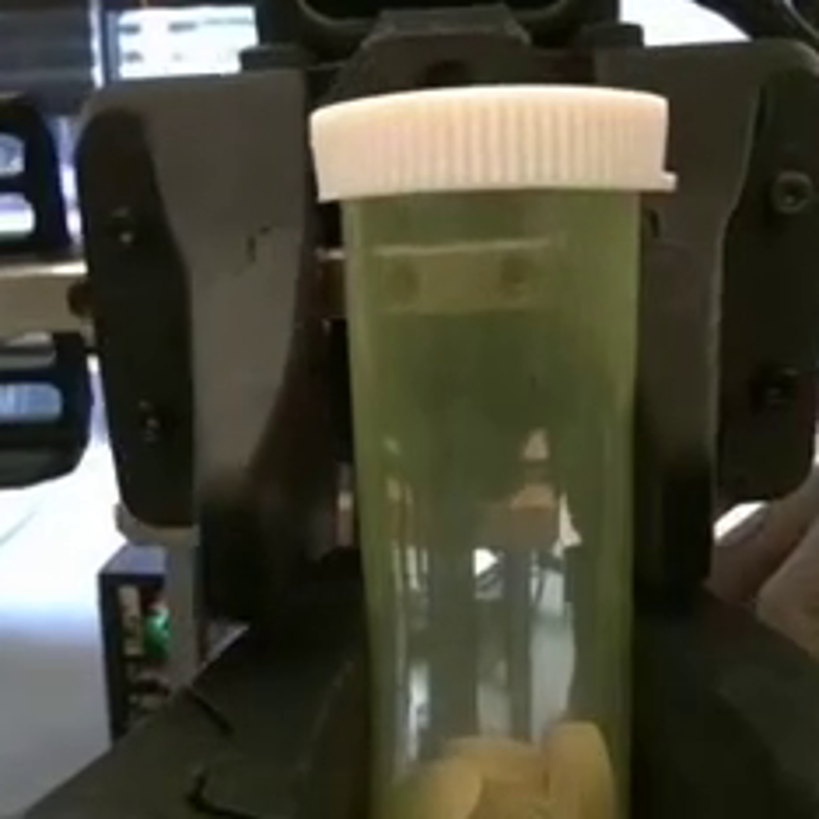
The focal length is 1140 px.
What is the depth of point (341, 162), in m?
0.09
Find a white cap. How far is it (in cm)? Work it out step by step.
Position in the image: (474, 134)
Edges: (312, 146), (666, 135)
Span in the image = sqrt((666 - 312)**2 + (146 - 135)**2) = 354 px
Actual span ~ 2.6 cm
Depth = focal length * actual span / span in the image = 1140 * 2.6 / 354 = 8.4 cm
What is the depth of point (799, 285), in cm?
11.9
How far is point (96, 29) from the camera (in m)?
4.46
